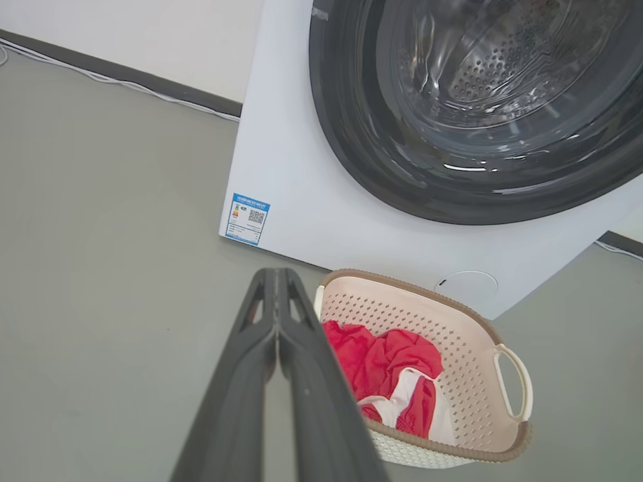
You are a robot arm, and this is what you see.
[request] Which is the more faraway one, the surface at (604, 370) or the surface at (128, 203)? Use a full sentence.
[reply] Between the surface at (604, 370) and the surface at (128, 203), the more distant from the lens is the surface at (604, 370).
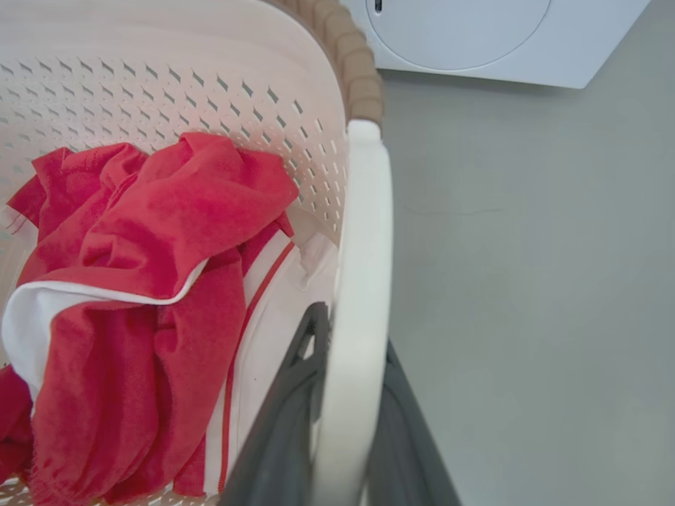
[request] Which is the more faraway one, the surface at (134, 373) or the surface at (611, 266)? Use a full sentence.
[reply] Between the surface at (134, 373) and the surface at (611, 266), the more distant from the lens is the surface at (611, 266).
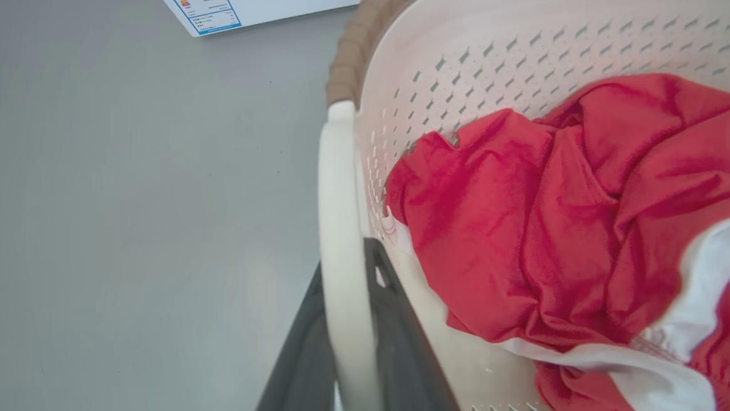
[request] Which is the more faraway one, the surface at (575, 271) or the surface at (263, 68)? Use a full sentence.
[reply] Between the surface at (575, 271) and the surface at (263, 68), the more distant from the lens is the surface at (263, 68).
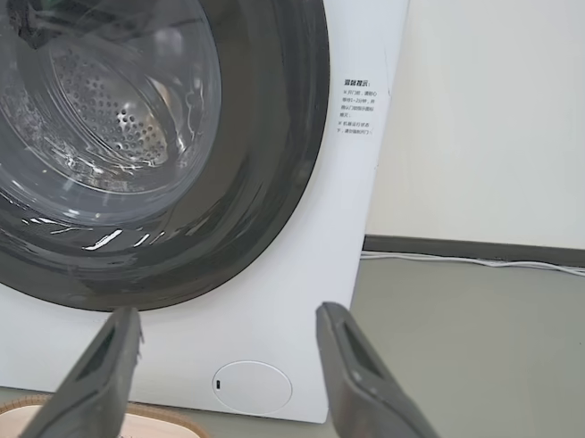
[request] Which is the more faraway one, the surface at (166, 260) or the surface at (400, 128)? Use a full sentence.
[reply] Between the surface at (166, 260) and the surface at (400, 128), the more distant from the lens is the surface at (400, 128).
